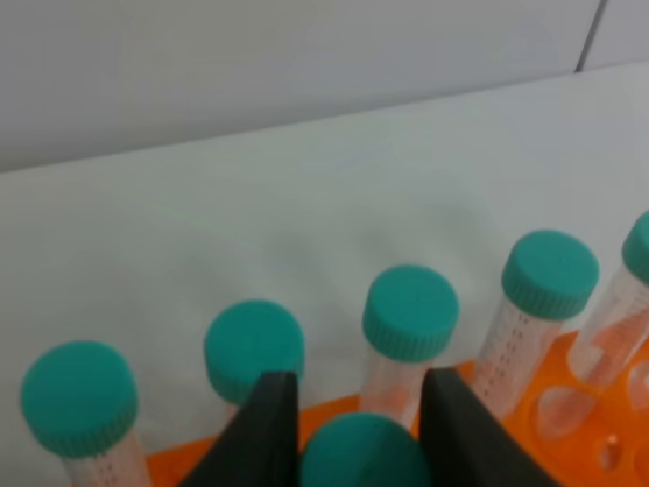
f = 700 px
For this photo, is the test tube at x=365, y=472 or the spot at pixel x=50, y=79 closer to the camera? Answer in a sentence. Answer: Looking at the test tube at x=365, y=472 and the spot at pixel x=50, y=79, what sits nearer the lens is the test tube at x=365, y=472.
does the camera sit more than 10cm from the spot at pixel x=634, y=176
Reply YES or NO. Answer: YES
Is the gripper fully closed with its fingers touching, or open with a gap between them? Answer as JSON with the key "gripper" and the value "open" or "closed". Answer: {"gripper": "open"}
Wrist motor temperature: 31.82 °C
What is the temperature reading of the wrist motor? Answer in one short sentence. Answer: The wrist motor temperature is 31.82 °C.
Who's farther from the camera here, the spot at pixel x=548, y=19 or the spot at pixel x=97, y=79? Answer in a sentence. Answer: Checking the spot at pixel x=548, y=19 against the spot at pixel x=97, y=79, the farther from the camera turns out to be the spot at pixel x=548, y=19.
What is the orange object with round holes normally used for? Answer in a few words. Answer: Holding tubes upright
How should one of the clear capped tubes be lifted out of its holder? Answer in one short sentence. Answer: Grip it gently by the cap and lift it straight up.
